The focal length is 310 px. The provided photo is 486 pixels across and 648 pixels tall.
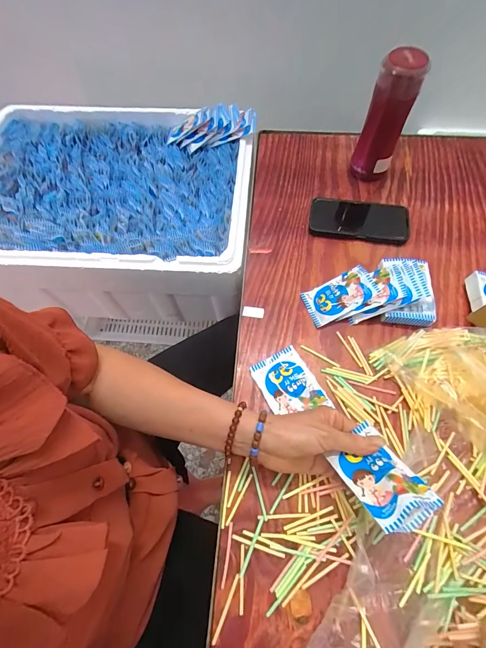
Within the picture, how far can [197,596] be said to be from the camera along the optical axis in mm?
520

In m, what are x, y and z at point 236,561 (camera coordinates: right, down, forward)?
(-0.007, 0.268, 0.354)

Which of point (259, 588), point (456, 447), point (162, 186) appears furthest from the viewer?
point (162, 186)

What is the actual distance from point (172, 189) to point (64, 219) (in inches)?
8.47

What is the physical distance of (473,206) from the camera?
57.1 centimetres

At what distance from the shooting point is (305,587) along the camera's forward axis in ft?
1.117

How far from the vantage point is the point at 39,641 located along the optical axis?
17.5cm

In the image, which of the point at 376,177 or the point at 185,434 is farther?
the point at 376,177

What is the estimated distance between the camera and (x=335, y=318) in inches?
18.41

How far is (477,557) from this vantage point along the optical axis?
1.121 feet

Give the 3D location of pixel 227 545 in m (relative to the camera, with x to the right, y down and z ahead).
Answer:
(-0.018, 0.255, 0.361)

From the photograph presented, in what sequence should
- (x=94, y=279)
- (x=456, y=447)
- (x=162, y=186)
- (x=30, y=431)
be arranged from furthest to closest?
(x=162, y=186), (x=94, y=279), (x=456, y=447), (x=30, y=431)

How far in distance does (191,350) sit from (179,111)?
0.526 meters

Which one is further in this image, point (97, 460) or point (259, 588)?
point (259, 588)

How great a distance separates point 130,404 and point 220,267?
270 mm

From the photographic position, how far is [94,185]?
64.7 centimetres

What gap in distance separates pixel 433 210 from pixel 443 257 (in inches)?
4.19

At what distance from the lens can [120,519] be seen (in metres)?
0.316

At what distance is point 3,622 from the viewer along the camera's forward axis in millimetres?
165

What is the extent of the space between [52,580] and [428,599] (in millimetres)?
366

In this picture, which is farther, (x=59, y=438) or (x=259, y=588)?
(x=259, y=588)

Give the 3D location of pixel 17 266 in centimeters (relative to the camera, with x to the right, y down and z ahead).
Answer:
(-38.7, -9.9, 53.8)

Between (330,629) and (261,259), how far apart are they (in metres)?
0.471
